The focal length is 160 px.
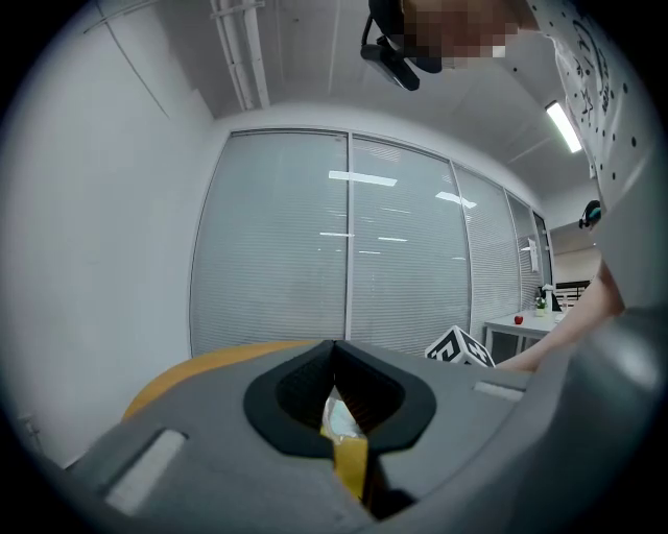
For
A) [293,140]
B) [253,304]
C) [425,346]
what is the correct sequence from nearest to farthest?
1. [253,304]
2. [425,346]
3. [293,140]

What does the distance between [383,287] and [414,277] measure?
0.866ft

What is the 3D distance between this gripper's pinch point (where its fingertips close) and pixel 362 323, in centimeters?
95.7

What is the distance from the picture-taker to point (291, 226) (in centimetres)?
101.7

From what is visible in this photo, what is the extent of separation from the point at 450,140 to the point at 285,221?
2.218 metres

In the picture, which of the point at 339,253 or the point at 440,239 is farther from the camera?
the point at 440,239

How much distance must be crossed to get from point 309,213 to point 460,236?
52.19 inches

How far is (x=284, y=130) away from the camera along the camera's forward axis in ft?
3.650

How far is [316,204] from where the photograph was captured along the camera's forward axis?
1.057m

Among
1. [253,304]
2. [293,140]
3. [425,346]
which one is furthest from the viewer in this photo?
[293,140]

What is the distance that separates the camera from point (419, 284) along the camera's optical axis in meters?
1.073

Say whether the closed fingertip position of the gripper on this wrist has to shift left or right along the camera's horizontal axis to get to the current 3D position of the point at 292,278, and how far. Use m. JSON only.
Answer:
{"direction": "left", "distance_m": 0.264}

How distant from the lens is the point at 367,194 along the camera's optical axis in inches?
43.68

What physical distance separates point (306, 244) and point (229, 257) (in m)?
0.532

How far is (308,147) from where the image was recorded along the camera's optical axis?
3.661 feet

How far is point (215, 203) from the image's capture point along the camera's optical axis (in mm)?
972

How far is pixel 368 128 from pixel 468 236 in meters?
1.382

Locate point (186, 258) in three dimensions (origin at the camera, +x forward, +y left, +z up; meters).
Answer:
(0.871, 1.033, 0.052)

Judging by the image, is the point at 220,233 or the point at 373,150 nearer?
the point at 220,233

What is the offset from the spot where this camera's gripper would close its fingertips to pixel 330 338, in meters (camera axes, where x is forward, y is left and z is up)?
(0.843, 0.027, -0.414)

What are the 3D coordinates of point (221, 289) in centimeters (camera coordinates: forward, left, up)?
(91.1, 73.7, -15.9)

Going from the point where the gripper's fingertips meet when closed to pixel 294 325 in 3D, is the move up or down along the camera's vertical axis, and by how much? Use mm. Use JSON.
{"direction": "down", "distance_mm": 328}

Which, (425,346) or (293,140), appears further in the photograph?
(293,140)

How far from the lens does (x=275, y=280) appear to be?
962 millimetres

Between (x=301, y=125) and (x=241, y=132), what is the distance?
556mm

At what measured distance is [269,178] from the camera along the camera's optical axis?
3.421 ft

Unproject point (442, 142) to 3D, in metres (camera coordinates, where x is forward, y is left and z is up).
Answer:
(1.340, -1.270, 1.444)
